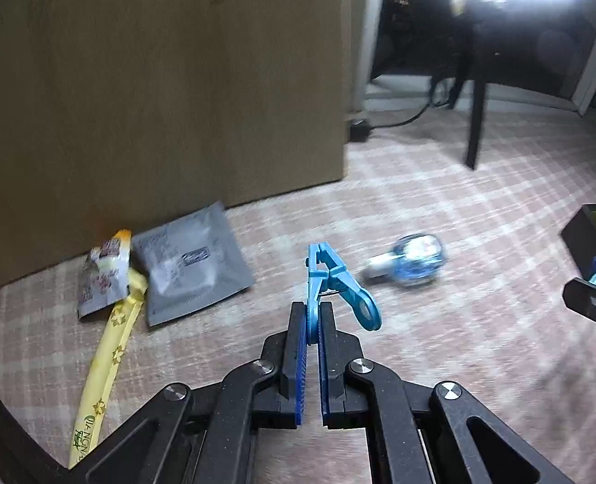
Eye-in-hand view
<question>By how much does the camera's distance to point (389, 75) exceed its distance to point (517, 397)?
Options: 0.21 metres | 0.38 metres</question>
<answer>0.21 metres</answer>
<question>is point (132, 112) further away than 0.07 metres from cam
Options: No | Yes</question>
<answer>Yes</answer>
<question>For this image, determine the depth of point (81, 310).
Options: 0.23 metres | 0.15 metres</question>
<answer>0.15 metres</answer>
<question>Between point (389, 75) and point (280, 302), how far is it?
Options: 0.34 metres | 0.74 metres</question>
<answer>0.34 metres</answer>
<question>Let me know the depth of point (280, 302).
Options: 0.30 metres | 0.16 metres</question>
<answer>0.16 metres</answer>
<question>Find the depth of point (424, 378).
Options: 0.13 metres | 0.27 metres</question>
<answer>0.13 metres</answer>
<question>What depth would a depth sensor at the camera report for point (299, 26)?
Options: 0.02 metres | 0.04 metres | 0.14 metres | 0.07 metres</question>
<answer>0.14 metres</answer>
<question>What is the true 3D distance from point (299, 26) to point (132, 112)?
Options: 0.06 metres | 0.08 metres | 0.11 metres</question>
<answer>0.11 metres</answer>
